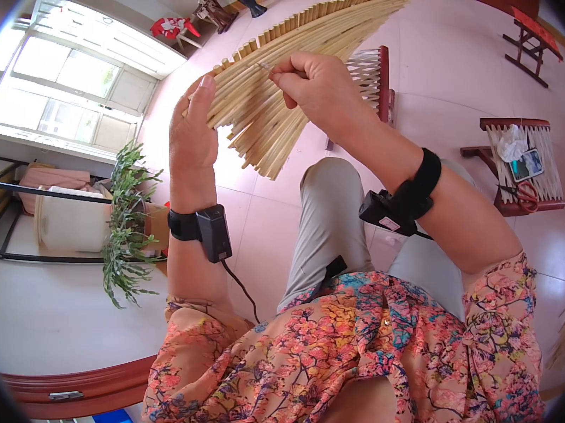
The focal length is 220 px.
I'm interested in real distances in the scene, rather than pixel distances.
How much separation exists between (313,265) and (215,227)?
24.8 cm

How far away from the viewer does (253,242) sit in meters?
1.095

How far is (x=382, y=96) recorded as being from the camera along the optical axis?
0.505 metres

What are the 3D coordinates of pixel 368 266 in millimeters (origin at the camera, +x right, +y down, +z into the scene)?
(186, 121, 434)

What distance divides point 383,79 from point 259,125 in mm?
458

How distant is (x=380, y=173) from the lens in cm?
17.7

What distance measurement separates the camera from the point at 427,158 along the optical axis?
15.6 cm

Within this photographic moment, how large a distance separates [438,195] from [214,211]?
22.2cm

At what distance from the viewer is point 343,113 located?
0.160 m

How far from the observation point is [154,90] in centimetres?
199.0

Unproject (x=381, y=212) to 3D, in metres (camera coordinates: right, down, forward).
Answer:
(0.108, 0.002, 0.219)

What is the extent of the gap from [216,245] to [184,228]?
0.048 m

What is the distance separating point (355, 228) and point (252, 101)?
0.305 metres

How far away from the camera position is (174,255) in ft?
0.864

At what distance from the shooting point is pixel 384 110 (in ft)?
1.664

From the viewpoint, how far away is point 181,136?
0.200 metres

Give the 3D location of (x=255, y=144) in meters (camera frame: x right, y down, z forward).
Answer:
(-0.048, -0.116, 0.361)
